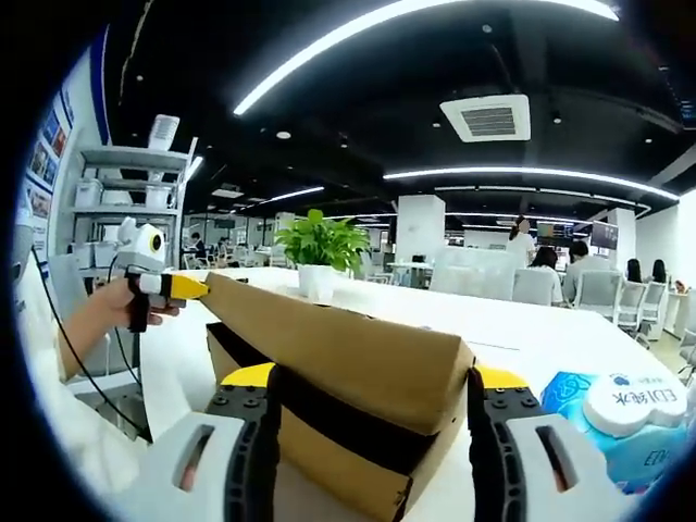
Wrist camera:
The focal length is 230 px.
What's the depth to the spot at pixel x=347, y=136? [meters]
About 3.04m.
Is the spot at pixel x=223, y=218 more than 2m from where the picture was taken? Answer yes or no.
Yes.
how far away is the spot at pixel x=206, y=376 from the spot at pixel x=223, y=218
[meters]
About 6.20m.
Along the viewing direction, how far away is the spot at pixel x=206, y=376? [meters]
About 0.25m.
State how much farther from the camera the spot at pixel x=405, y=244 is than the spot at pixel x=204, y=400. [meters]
About 5.32m.
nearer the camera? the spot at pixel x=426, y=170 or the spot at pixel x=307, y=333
The spot at pixel x=307, y=333.
